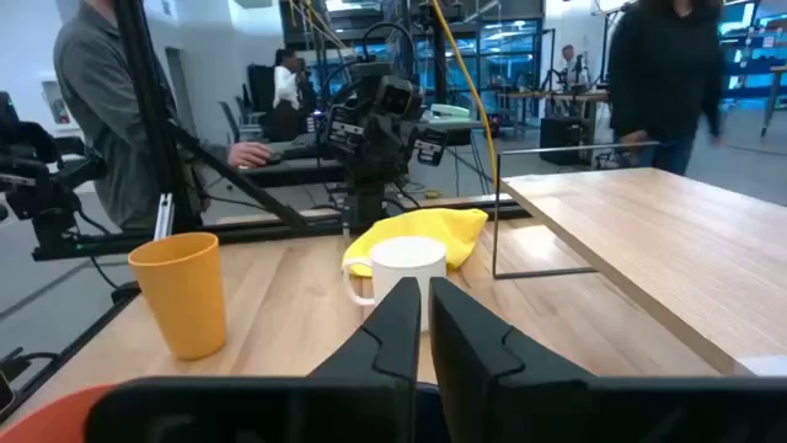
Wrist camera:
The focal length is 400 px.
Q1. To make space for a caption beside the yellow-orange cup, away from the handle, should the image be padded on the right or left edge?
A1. left

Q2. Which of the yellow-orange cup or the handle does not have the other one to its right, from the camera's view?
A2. the handle

